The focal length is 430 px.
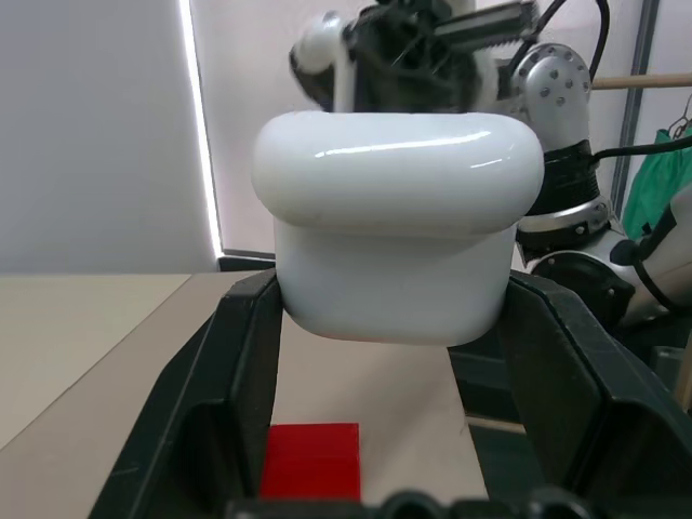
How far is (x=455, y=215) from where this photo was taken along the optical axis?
0.072 m

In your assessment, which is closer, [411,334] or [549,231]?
[411,334]

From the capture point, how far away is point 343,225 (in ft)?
0.254

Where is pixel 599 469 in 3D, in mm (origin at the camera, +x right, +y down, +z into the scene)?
(38, 31, 62)

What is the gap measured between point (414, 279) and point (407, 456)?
27.2 centimetres

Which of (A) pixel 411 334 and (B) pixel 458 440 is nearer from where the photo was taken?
(A) pixel 411 334

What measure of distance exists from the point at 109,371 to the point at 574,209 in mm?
463

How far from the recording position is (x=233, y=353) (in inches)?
2.60

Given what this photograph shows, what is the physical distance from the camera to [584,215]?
0.291 meters

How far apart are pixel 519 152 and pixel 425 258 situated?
1.01 inches

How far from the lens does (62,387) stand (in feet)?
1.377

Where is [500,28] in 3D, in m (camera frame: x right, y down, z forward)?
(0.050, -0.076, 0.137)

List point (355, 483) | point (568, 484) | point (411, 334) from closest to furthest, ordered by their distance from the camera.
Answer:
point (568, 484) → point (411, 334) → point (355, 483)

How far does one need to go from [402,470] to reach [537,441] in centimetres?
25.9

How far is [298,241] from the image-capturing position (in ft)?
0.286

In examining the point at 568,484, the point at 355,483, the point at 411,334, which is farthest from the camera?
the point at 355,483

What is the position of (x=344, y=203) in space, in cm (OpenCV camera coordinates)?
(0.0, -1.0, 7.3)

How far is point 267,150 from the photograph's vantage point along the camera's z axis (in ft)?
0.242

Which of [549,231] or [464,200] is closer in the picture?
[464,200]

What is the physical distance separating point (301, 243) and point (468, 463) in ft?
0.930

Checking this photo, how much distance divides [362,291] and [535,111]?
0.757 feet

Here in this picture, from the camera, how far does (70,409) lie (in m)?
0.389

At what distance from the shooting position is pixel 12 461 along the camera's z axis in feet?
1.081
